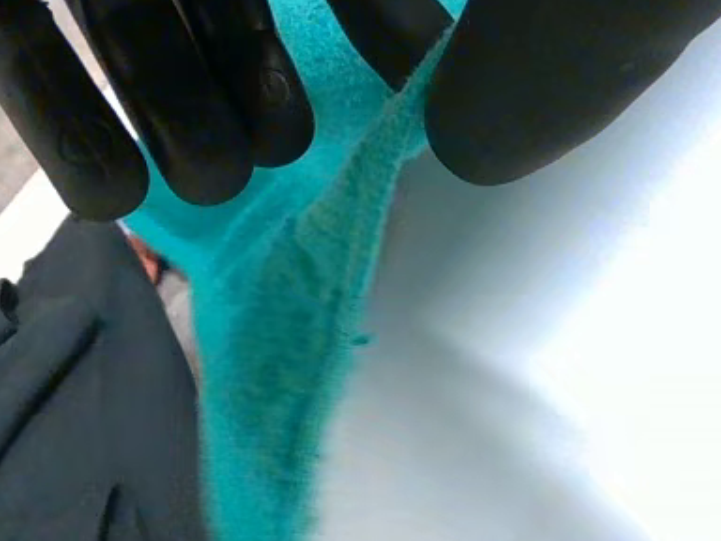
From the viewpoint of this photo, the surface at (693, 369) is 22.8 cm away.
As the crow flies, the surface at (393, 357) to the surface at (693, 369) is 9.8 cm.
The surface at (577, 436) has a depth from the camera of 23.4 cm.
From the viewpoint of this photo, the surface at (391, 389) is 27.0 cm away.
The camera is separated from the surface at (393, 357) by 27.5 cm.
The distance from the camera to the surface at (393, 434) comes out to 26.2 cm.
